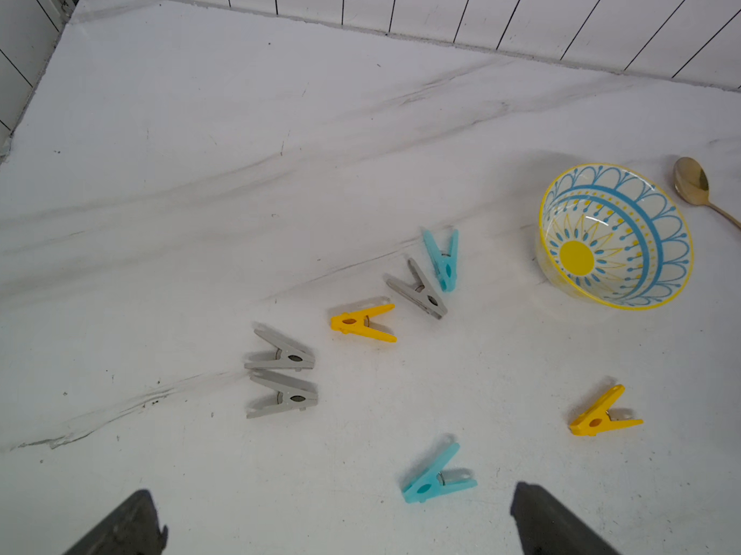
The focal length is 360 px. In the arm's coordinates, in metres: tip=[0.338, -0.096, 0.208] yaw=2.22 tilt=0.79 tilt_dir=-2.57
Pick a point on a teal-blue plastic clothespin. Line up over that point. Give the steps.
Teal-blue plastic clothespin: at (426, 486)
Going straight down, the gripper lands at: (308, 449)
Offset right in the picture: about 0.087 m
Offset up in the picture: about -0.024 m
Picture right, in the arm's axes = (cos(yaw), sin(yaw)) = (cos(2.22), sin(2.22)) = (-0.605, 0.797)
Picture up, in the arm's axes = (-sin(yaw), cos(yaw)) = (-0.797, -0.605)
Move = offset right * picture right + offset up * picture up = 0.087 * (-0.605, 0.797) + (-0.024) * (-0.797, -0.605) = (-0.034, 0.084) m
Goal = tip + move = (0.338, -0.096) + (-0.034, 0.084) = (0.304, -0.012) m
Length of the move = sqrt((-0.034)^2 + 0.084^2) = 0.091 m
Lined up to begin with (within 0.02 m)? 0.091 >= 0.02, so no
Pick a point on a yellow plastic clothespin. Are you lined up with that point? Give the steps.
Yellow plastic clothespin: at (595, 421)
Going straight down, the gripper lands at: (308, 449)
Offset right in the picture: about 0.230 m
Offset up in the picture: about 0.018 m
Picture right, in the arm's axes = (cos(yaw), sin(yaw)) = (cos(2.22), sin(2.22)) = (-0.605, 0.797)
Picture up, in the arm's axes = (-sin(yaw), cos(yaw)) = (-0.797, -0.605)
Move = offset right * picture right + offset up * picture up = 0.230 * (-0.605, 0.797) + 0.018 * (-0.797, -0.605) = (-0.153, 0.172) m
Goal = tip + move = (0.338, -0.096) + (-0.153, 0.172) = (0.185, 0.076) m
Length of the move = sqrt((-0.153)^2 + 0.172^2) = 0.230 m
Lined up (within 0.02 m)? 0.230 >= 0.02, so no
